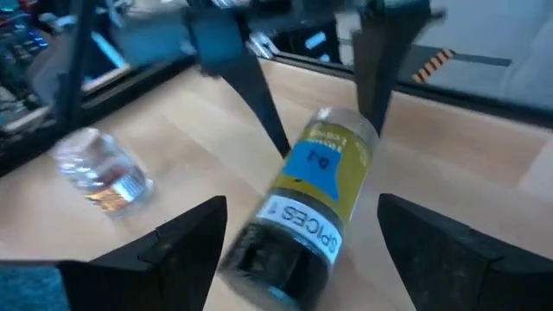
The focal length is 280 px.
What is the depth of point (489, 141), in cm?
16.6
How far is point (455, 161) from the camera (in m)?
0.163
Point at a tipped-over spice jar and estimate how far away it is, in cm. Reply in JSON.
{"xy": [304, 198], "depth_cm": 11.9}
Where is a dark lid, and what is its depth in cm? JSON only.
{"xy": [272, 264], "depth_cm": 10.3}
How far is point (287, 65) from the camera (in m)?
0.320
